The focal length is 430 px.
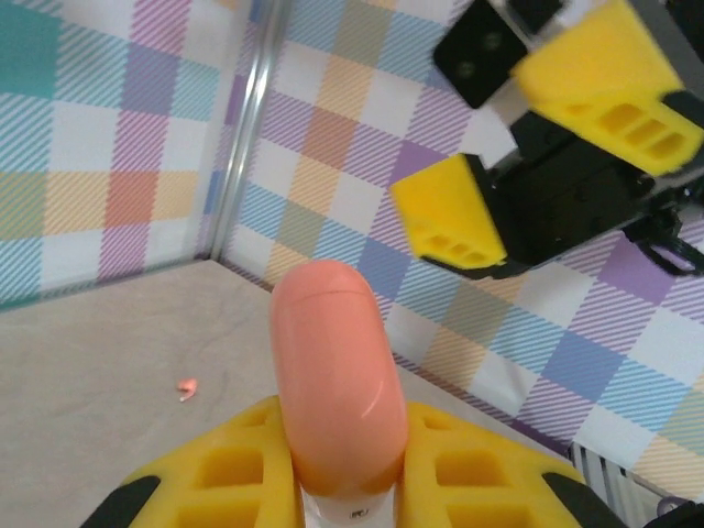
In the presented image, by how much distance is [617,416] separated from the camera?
649 millimetres

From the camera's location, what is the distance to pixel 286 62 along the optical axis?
2.519ft

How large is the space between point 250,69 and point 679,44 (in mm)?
748

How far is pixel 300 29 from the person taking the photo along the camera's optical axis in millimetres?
745

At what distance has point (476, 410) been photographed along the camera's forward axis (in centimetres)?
67.2

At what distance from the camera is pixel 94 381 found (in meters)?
0.471

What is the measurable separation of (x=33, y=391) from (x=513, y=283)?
637 millimetres

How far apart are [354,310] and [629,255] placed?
668 millimetres

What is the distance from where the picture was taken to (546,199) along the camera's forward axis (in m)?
0.202

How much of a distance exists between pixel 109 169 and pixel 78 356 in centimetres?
26.8

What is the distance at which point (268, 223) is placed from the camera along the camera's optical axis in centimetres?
84.6

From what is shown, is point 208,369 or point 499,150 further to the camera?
point 499,150

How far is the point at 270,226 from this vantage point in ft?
2.776

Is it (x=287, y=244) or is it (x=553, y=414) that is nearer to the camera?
(x=553, y=414)

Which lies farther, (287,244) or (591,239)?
(287,244)

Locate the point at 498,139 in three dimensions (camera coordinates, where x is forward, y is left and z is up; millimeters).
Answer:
(651, -232, 191)

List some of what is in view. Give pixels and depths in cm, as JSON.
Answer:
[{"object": "charging case", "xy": [336, 380], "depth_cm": 6.4}]

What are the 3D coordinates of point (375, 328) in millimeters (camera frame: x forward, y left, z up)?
(74, -5, -11)
